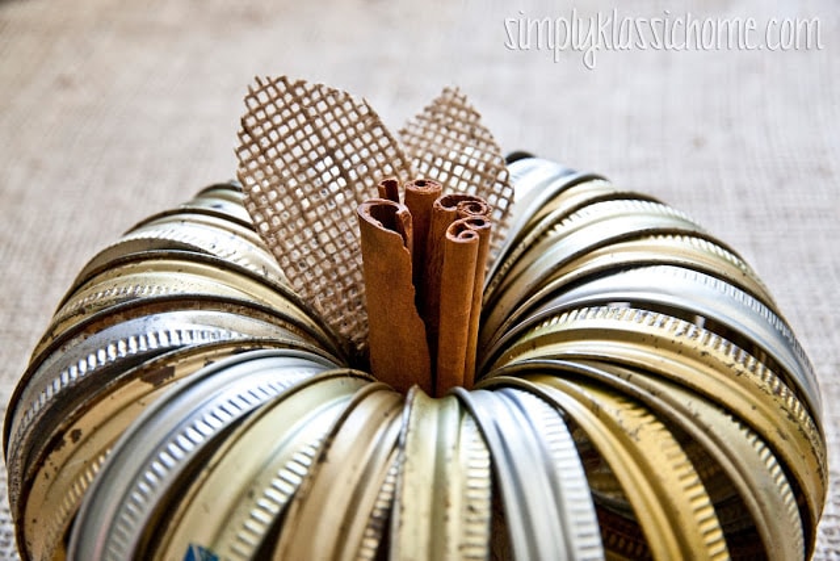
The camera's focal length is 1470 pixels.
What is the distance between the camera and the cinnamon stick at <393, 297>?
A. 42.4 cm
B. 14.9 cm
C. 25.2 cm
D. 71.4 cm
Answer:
A
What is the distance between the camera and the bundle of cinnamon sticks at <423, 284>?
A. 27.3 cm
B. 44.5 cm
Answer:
B
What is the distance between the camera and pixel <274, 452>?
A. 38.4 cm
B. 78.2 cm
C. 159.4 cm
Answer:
A
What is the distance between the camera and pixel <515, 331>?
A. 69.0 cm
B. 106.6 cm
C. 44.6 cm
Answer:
C
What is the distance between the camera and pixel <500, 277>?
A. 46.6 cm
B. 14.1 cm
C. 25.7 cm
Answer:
A
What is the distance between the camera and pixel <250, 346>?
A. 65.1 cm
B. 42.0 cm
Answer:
B
